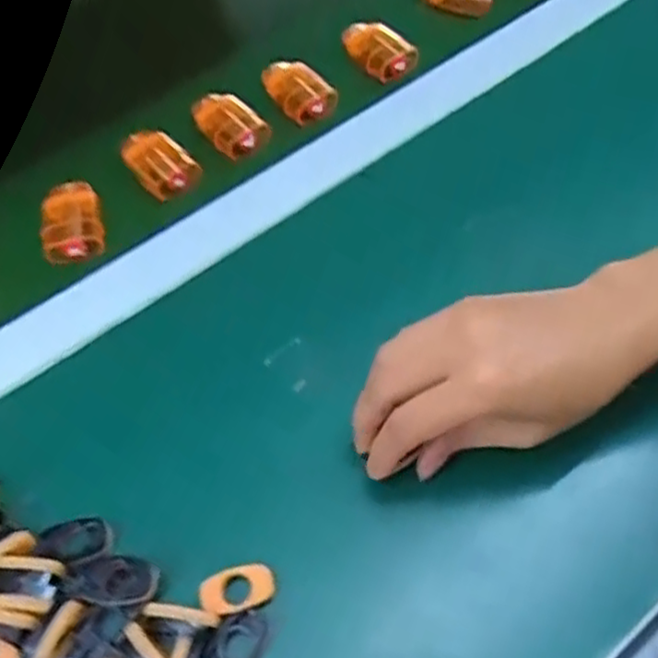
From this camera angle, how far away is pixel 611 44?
1.627ft

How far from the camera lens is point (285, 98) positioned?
50.7 cm

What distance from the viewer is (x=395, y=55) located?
51.9 centimetres

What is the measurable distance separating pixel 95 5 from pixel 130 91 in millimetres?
127

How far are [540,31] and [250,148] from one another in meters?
0.347

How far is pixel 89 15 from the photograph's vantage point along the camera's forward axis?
3.334 feet

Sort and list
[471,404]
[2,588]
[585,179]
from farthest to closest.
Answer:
1. [585,179]
2. [2,588]
3. [471,404]

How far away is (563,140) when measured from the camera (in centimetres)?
55.7

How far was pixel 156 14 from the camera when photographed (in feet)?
3.228

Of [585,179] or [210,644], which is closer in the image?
[210,644]

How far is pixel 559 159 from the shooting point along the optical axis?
22.53 inches

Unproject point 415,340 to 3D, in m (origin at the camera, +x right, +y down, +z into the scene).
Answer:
(0.040, 0.005, 0.322)

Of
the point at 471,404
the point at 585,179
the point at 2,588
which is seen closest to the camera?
the point at 471,404

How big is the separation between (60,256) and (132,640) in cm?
24.2

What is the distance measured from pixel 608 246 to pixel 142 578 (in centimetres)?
47.8

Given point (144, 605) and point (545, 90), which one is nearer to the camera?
point (144, 605)

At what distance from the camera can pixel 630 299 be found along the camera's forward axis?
1.023 ft

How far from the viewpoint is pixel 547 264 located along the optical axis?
633 millimetres

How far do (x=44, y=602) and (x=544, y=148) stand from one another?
1.550 ft

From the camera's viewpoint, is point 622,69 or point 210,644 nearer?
point 210,644

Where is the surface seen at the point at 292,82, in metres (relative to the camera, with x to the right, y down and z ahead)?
(-0.026, -0.177, 0.503)

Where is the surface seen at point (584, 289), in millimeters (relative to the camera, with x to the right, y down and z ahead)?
(115, -18, 315)

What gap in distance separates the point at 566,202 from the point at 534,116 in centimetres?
9.3
